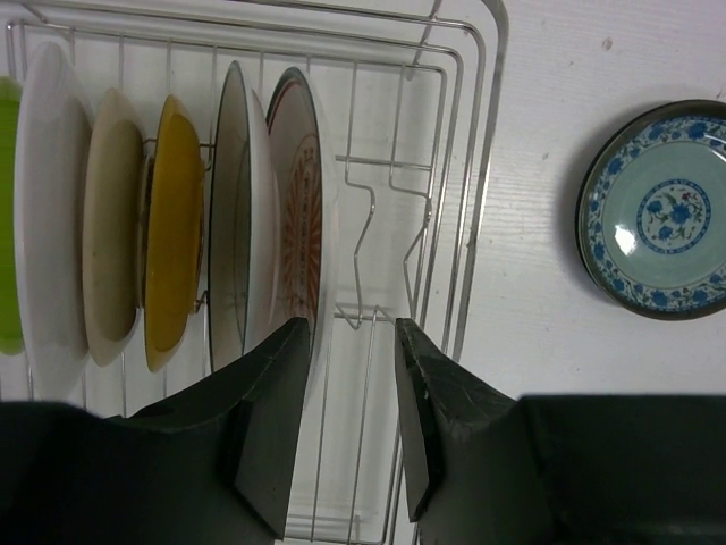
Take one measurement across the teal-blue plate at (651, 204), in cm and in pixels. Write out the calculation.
Actual span ≈ 14.3 cm
Opposite edges: (651, 110), (651, 316)
Apparent span = 316 - 110 = 206 px
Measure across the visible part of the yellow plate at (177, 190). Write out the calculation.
Actual span ≈ 12.8 cm
Opposite edges: (166, 362), (183, 106)
Apparent span = √((183 - 166)² + (362 - 106)²) = 257 px
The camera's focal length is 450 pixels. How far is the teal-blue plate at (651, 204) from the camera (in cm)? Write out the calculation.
Distance from the camera = focal length · actual span / apparent span = 450 · 14.3 / 206 = 31.2 cm
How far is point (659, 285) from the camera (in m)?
0.32
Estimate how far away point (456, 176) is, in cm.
31.9
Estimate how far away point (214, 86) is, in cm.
30.6
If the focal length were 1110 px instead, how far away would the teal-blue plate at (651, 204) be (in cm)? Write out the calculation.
Distance from the camera = focal length · actual span / apparent span = 1110 · 14.3 / 206 = 77.1 cm
